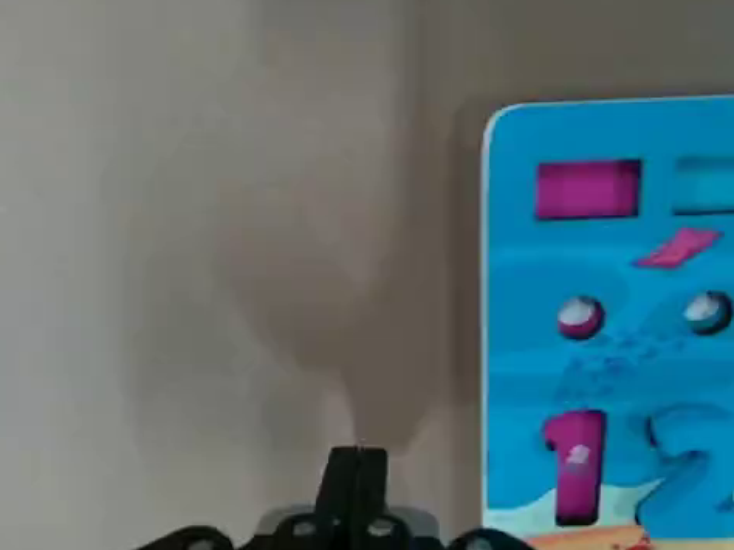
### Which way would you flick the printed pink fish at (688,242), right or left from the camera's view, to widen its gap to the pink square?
right

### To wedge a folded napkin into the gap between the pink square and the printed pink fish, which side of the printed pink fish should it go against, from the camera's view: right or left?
left

